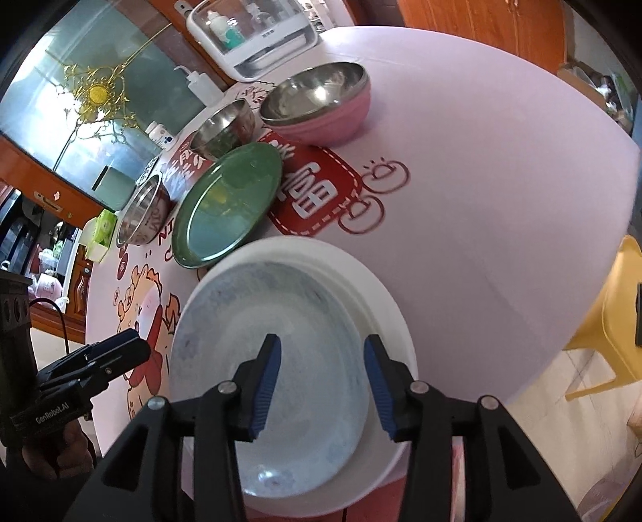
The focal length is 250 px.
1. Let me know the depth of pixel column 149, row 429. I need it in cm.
5.0
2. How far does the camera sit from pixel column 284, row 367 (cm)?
17.1
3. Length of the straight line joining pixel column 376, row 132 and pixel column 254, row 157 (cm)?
14.8
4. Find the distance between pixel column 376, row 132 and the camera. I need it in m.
0.225
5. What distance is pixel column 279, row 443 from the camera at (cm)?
14.9
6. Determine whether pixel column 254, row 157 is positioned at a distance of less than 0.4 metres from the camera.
yep
